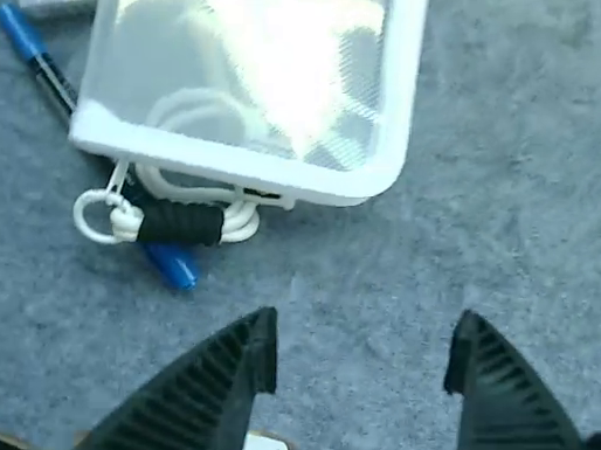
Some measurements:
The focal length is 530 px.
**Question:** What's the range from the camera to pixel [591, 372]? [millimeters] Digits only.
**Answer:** 248

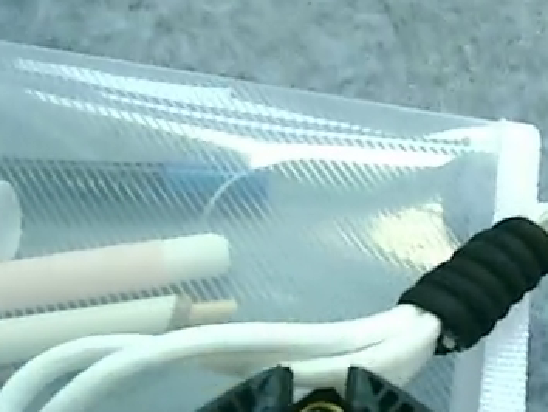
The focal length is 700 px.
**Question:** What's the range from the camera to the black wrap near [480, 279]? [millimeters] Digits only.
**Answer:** 144

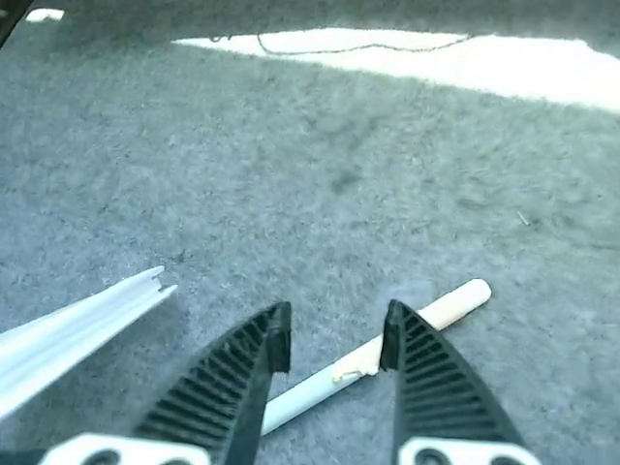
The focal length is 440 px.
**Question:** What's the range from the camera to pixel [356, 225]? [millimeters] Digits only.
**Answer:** 240

